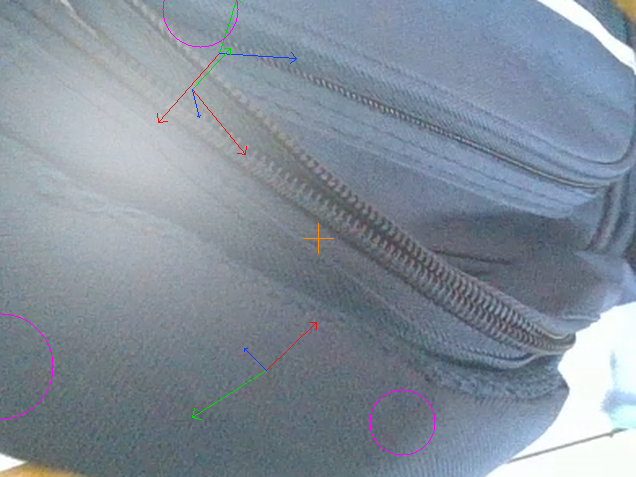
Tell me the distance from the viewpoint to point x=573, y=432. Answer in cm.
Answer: 27.9 centimetres
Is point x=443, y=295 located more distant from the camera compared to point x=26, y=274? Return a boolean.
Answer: True
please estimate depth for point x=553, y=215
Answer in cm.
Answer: 18.8 centimetres
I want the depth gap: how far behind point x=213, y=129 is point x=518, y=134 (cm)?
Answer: 5.7 centimetres
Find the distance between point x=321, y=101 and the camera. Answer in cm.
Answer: 14.2 centimetres
